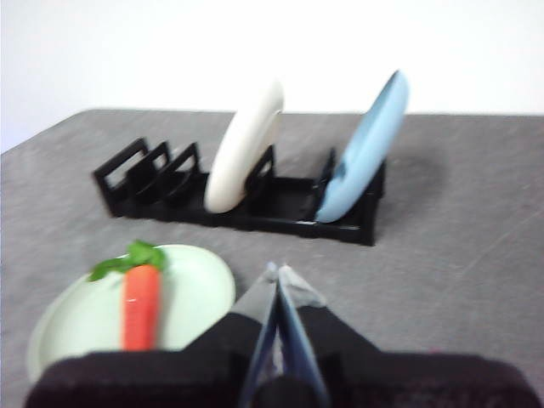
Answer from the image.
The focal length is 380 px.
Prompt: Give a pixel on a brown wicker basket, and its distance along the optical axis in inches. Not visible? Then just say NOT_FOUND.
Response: NOT_FOUND

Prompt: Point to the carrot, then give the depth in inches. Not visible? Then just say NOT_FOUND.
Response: [140, 302], 15 in

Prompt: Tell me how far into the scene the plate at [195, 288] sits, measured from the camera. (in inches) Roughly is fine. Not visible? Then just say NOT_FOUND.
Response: 17

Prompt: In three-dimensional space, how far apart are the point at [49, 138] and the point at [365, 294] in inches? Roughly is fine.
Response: 33

